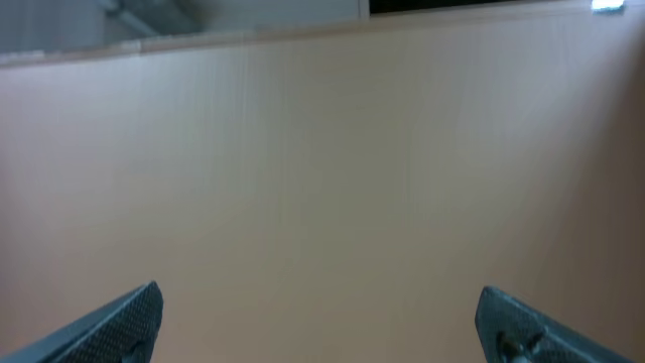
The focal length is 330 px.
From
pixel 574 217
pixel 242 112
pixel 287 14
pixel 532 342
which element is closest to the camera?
pixel 532 342

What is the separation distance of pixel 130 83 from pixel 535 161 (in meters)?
0.891

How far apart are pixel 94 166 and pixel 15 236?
26.7cm

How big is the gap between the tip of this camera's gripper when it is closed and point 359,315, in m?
0.576

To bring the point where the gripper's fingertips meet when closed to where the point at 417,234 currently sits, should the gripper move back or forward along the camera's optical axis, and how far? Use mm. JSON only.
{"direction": "forward", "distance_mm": 523}

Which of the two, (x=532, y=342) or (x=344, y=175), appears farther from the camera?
(x=344, y=175)

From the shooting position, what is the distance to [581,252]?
1.855 feet

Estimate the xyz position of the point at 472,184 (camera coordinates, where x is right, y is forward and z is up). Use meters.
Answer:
(0.286, 0.611, -0.007)

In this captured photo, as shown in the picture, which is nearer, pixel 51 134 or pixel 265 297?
pixel 265 297

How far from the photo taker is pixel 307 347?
0.632 meters

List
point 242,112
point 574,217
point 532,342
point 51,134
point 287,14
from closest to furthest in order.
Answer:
point 532,342
point 574,217
point 242,112
point 51,134
point 287,14

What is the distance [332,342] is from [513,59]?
645mm

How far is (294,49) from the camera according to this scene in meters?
0.708

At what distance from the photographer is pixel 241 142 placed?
2.318 feet

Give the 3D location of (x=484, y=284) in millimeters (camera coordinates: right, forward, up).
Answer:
(298, 588, -189)

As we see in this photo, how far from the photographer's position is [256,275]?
66.7 cm

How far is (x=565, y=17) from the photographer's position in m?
0.616

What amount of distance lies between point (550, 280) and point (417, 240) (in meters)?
0.235

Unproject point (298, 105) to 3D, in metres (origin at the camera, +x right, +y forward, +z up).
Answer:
(-0.044, 0.692, 0.159)

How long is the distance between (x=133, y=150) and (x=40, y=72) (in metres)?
0.362

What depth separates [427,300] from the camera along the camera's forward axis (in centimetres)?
60.2

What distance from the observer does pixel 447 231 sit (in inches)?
23.98

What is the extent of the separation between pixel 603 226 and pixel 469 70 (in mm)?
365

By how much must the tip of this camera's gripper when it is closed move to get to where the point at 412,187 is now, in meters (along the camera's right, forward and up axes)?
(0.180, 0.535, 0.022)

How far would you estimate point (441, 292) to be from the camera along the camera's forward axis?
23.58 inches

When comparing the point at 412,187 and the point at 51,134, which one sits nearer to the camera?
the point at 412,187

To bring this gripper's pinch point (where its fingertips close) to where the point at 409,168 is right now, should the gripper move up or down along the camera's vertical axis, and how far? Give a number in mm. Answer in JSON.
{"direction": "up", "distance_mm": 57}
